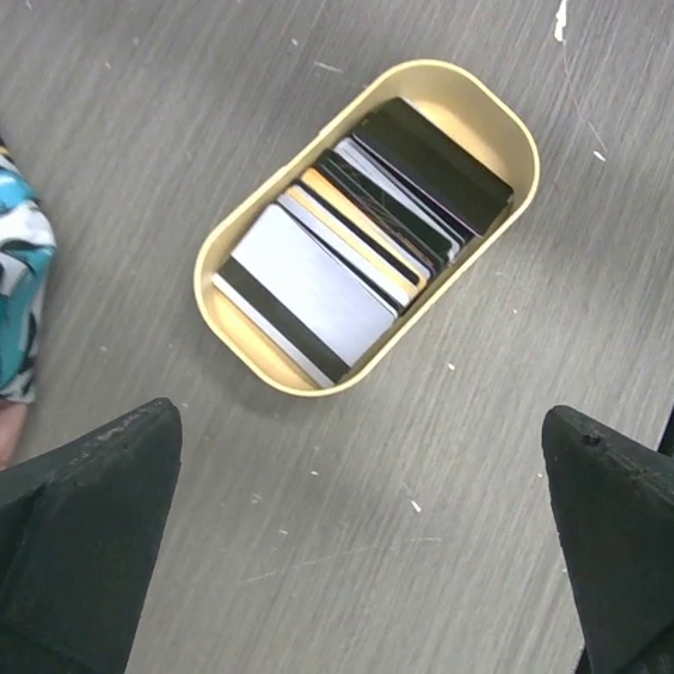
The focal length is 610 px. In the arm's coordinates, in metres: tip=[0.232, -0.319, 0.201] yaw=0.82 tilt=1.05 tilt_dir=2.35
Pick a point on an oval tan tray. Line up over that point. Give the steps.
Oval tan tray: at (437, 84)
Spot straight below the gripper: (335, 433)
Gap right in the picture: about 0.051 m
Gap up in the picture: about 0.187 m
Picture right, in the arm's axes = (cos(yaw), sin(yaw)) = (cos(0.82), sin(0.82)) = (0.682, 0.731)
Picture up, in the arm's axes = (-sin(yaw), cos(yaw)) = (-0.731, 0.682)
Move = gap right * picture right + gap up * picture up = 0.051 * (0.682, 0.731) + 0.187 * (-0.731, 0.682) = (-0.102, 0.165) m
Goal = tip + move = (0.232, -0.319) + (-0.102, 0.165) = (0.130, -0.154) m
Length of the move = sqrt((-0.102)^2 + 0.165^2) = 0.194 m
Lined up already (within 0.02 m)? 0.194 >= 0.02, so no
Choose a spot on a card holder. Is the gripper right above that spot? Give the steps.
Card holder: at (354, 238)
Spot straight below the gripper: (335, 433)
Gap right in the picture: about 0.007 m
Gap up in the picture: about 0.100 m
Picture right, in the arm's axes = (cos(yaw), sin(yaw)) = (cos(0.82), sin(0.82)) = (0.682, 0.731)
Picture up, in the arm's axes = (-sin(yaw), cos(yaw)) = (-0.731, 0.682)
Move = gap right * picture right + gap up * picture up = 0.007 * (0.682, 0.731) + 0.100 * (-0.731, 0.682) = (-0.068, 0.073) m
Goal = tip + move = (0.232, -0.319) + (-0.068, 0.073) = (0.164, -0.246) m
Length of the move = sqrt((-0.068)^2 + 0.073^2) = 0.100 m
Lined up (within 0.02 m)? 0.100 >= 0.02, so no
